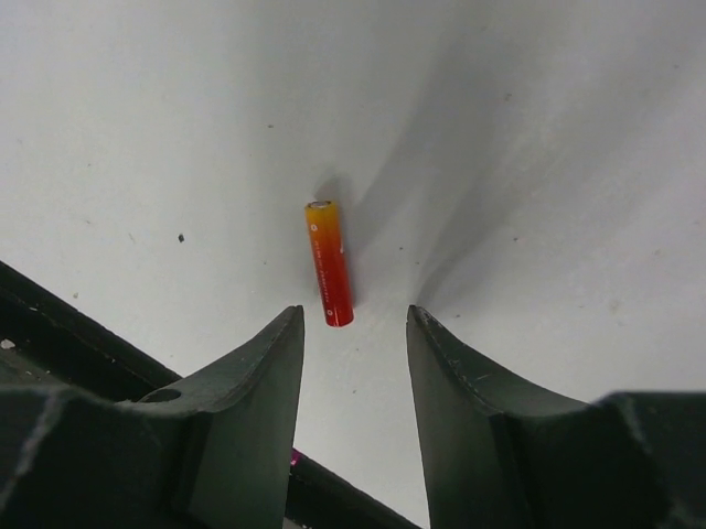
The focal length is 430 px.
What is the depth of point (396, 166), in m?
0.13
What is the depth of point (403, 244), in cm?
14.3
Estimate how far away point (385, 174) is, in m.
0.13
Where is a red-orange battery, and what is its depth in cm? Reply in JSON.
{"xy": [322, 214], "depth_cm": 13.4}
